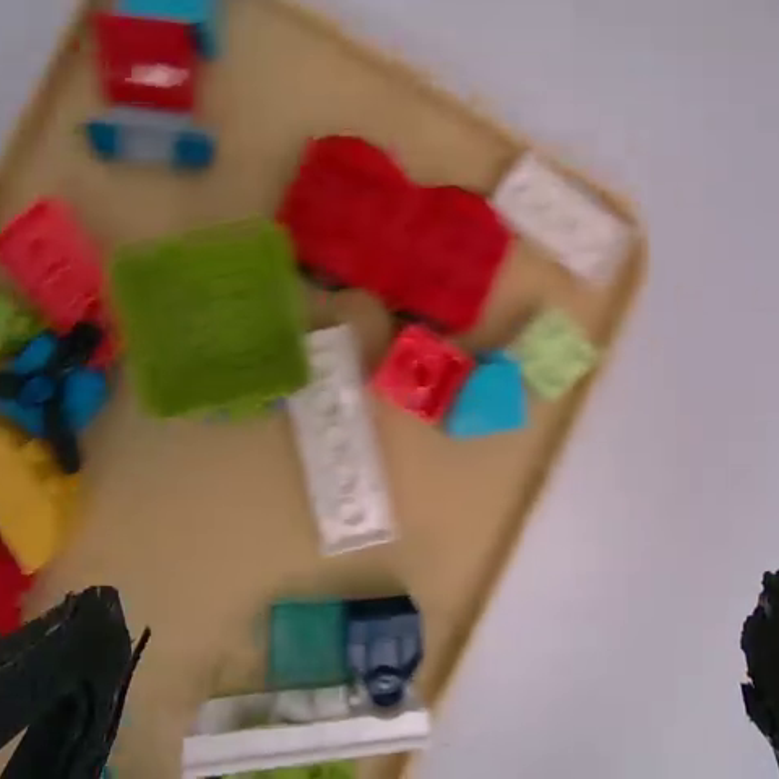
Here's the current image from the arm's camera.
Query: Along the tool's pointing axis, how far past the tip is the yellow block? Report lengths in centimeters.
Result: Approx. 13.1 cm
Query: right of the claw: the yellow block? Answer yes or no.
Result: No
